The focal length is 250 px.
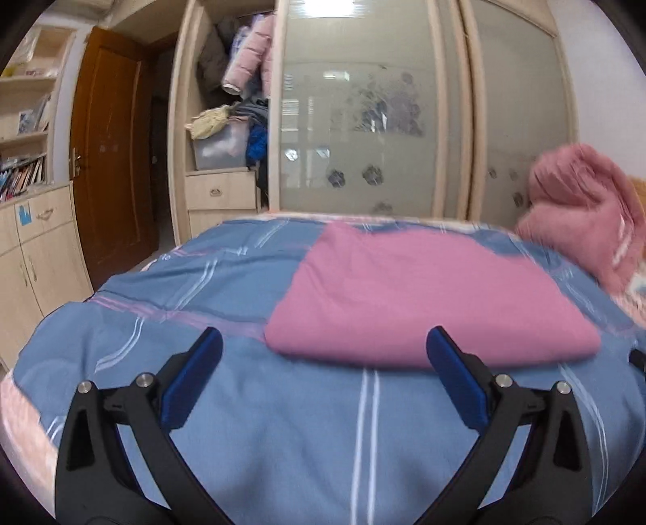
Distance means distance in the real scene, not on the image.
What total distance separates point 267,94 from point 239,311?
1.132 metres

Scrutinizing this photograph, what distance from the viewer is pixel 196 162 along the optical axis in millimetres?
1191

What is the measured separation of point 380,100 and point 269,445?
1.242m

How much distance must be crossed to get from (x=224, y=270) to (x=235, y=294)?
0.104 m

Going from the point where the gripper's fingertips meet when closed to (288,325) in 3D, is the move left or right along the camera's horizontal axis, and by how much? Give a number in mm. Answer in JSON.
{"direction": "left", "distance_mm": 42}

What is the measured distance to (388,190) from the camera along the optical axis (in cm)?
113.8

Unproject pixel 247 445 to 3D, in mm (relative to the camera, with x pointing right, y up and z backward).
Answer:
(-65, -161, -159)

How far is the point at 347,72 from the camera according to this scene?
930 mm

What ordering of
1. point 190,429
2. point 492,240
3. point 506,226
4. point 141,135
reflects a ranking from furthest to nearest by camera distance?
point 141,135
point 506,226
point 492,240
point 190,429

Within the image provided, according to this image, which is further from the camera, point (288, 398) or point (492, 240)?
point (492, 240)

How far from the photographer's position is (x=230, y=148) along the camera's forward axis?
1.149m

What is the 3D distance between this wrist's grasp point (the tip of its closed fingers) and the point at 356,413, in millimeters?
139

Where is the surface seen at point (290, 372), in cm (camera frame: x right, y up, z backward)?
(-3.6, -12.7, -24.9)

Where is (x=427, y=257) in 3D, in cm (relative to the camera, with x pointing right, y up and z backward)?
(18.7, -0.2, -42.4)

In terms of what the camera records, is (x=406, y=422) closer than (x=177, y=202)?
Yes

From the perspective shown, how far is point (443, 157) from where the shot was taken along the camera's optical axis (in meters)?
1.055

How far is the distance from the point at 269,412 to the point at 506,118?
157.2 cm

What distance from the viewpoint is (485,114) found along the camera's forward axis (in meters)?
0.944

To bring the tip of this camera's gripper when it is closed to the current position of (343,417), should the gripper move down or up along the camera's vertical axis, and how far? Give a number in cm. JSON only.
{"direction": "down", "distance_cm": 11.6}

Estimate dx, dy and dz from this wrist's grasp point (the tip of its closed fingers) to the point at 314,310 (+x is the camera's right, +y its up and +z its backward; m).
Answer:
(-0.012, -0.031, -0.171)

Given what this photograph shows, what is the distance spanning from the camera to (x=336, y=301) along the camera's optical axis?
1.036ft

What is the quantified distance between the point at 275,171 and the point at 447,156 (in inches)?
33.34

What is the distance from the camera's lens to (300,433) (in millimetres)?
179

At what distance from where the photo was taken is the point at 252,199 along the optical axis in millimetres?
1228

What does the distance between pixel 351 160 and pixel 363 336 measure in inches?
39.14

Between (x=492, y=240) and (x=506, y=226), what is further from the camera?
(x=506, y=226)

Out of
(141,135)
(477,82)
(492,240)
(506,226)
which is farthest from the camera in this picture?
(141,135)
